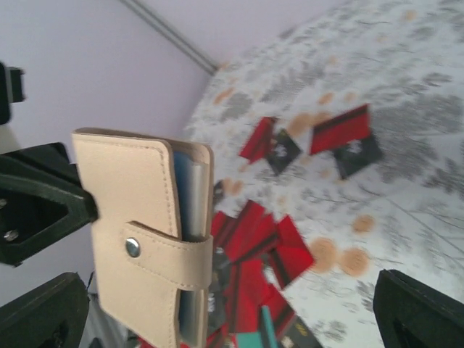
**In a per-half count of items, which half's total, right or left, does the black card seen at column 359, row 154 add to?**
right

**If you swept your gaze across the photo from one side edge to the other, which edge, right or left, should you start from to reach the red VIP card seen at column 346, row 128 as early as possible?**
right

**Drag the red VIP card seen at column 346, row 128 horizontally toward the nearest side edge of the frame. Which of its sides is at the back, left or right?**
left

